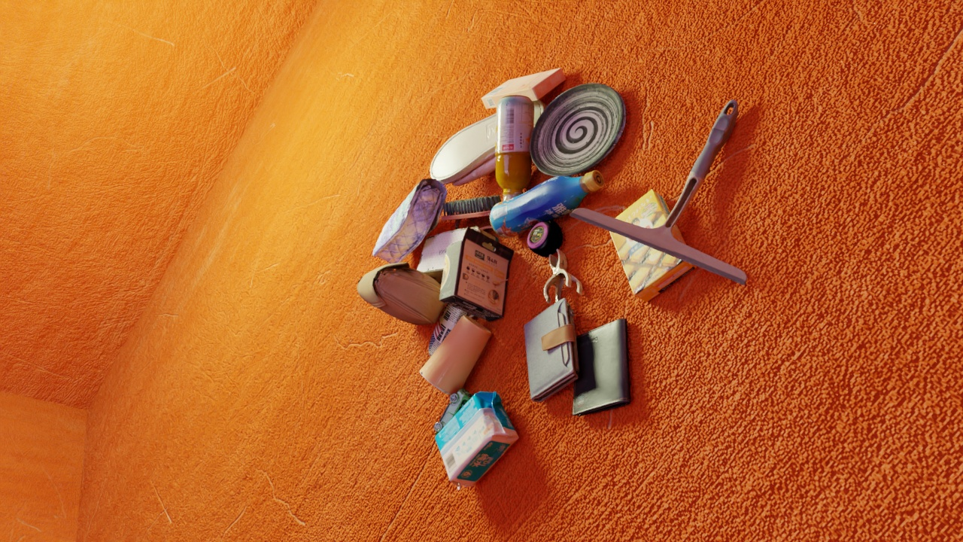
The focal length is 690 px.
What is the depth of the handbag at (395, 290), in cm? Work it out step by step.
Edges: (362, 276), (439, 316)
Real size ≈ 16.1 cm
Size in pixels = √((439 − 362)² + (316 − 276)²) = 87 px
Distance = focal length × real size ÷ size in pixels = 690 × 16.1 ÷ 87 = 127.7 cm
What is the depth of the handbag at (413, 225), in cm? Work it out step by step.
Edges: (443, 184), (381, 259)
Real size ≈ 19.6 cm
Size in pixels = √((443 − 381)² + (259 − 184)²) = 97 px
Distance = focal length × real size ÷ size in pixels = 690 × 19.6 ÷ 97 = 139.4 cm
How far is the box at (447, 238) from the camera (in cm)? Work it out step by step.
Edges: (424, 273), (487, 225)
Real size ≈ 14.7 cm
Size in pixels = √((487 − 424)² + (273 − 225)²) = 79 px
Distance = focal length × real size ÷ size in pixels = 690 × 14.7 ÷ 79 = 128.4 cm
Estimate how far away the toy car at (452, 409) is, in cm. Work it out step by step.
Edges: (467, 391), (433, 428)
Real size ≈ 8.4 cm
Size in pixels = √((467 − 433)² + (428 − 391)²) = 50 px
Distance = focal length × real size ÷ size in pixels = 690 × 8.4 ÷ 50 = 115.9 cm
